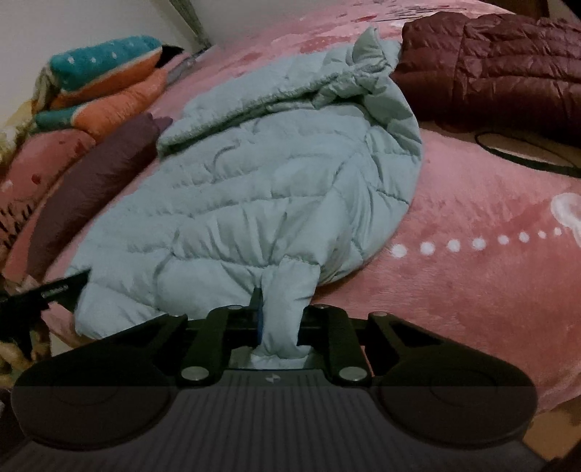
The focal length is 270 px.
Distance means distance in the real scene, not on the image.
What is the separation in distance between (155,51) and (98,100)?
17.34 inches

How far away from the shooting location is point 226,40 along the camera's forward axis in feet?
6.42

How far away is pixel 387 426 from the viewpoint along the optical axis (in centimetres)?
4.3

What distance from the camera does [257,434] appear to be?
0.141 ft

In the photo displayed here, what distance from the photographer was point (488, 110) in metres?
0.19

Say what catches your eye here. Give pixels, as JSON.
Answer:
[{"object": "maroon jacket", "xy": [500, 61]}]

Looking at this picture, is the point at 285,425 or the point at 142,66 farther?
the point at 142,66

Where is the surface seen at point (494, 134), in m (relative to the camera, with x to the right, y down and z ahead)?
(0.231, -0.116, 0.212)

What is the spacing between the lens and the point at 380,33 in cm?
53.3

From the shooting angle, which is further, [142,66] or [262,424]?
[142,66]

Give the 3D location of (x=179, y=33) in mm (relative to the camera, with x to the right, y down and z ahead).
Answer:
(-980, -1949, 1834)

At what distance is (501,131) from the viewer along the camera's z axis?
0.668 feet

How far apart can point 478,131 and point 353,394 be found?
30.7 centimetres

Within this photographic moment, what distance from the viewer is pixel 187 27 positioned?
179.1cm

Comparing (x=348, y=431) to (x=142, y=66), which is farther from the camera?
(x=142, y=66)

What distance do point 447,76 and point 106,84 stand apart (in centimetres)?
113.1

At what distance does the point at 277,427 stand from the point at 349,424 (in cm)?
1.5

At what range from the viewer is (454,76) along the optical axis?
0.20 metres
